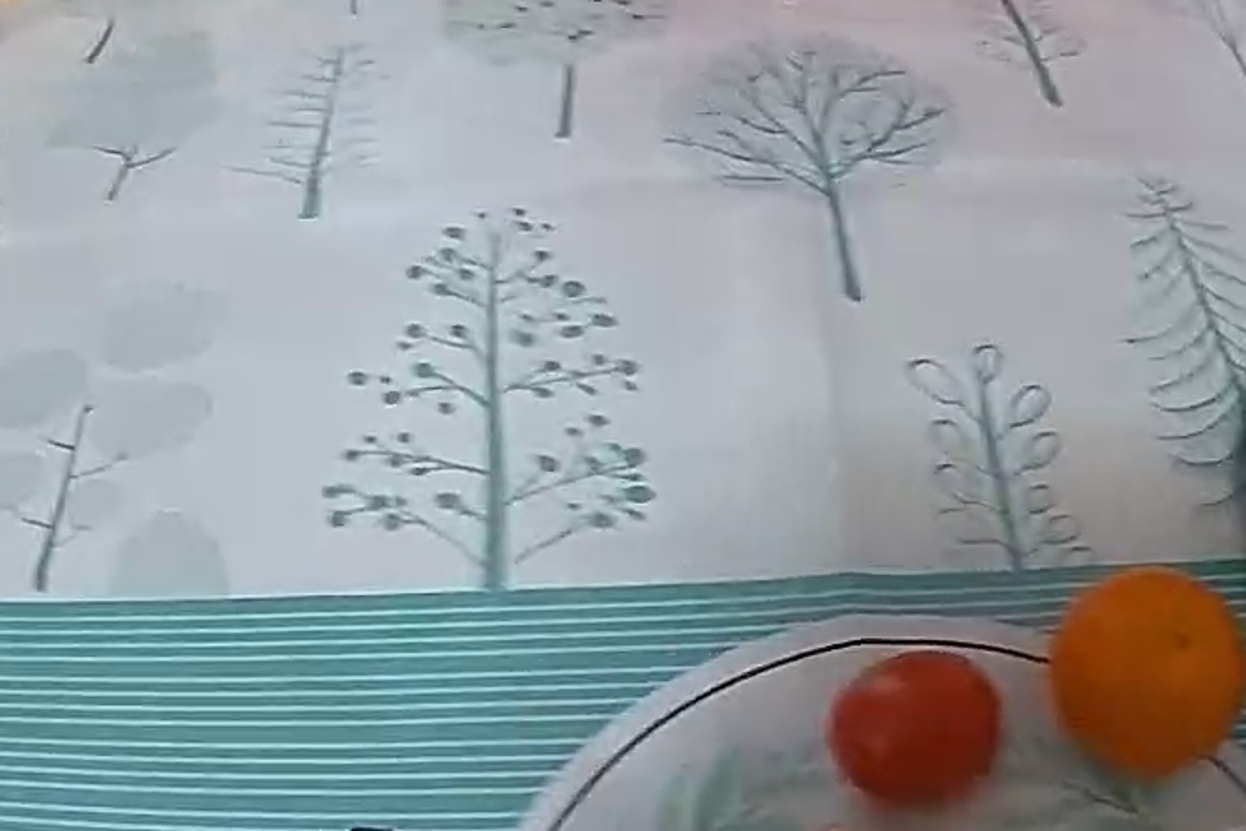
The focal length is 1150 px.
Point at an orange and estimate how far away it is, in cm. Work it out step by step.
Pixel: (1149, 659)
Edge pixels: (1102, 763), (1193, 580)
Apparent size = sqrt((1193 - 1102)**2 + (763 - 580)**2) = 204 px
Real size ~ 4.4 cm
Depth = focal length * real size / apparent size = 1150 * 4.4 / 204 = 24.8 cm
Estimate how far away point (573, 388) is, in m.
0.297
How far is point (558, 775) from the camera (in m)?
0.245
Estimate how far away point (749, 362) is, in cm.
30.5
